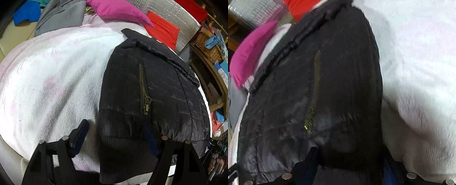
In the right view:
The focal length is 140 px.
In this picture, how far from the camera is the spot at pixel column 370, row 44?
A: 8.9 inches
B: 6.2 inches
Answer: B
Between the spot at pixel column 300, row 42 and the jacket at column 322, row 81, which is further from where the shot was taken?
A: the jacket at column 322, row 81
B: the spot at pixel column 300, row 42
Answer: B
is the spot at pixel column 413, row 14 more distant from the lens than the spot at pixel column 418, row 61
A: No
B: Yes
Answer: B
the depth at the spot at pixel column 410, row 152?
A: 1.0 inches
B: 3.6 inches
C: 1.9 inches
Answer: B
